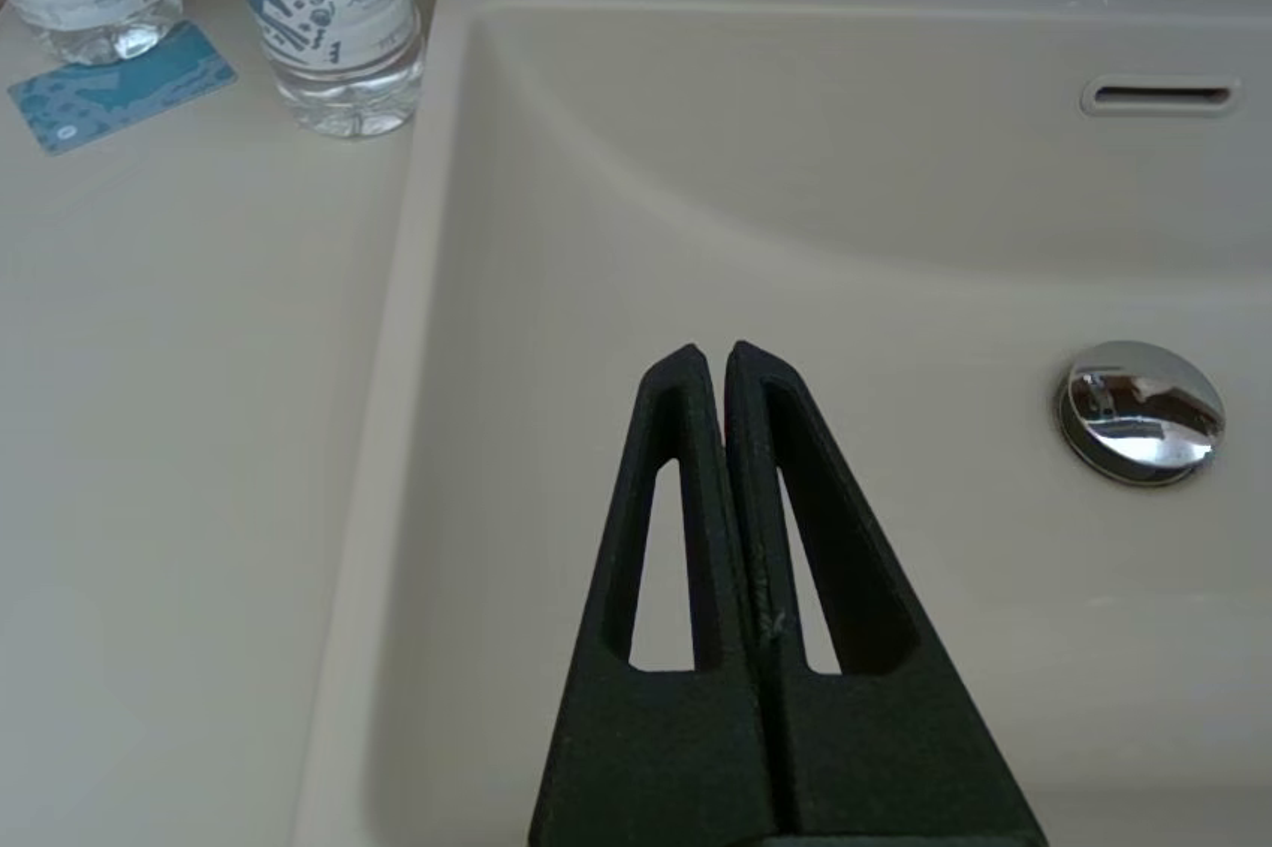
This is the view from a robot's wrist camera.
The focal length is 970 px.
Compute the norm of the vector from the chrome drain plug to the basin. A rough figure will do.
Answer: Roughly 14 centimeters.
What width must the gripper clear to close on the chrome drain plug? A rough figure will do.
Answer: Roughly 7 centimeters.
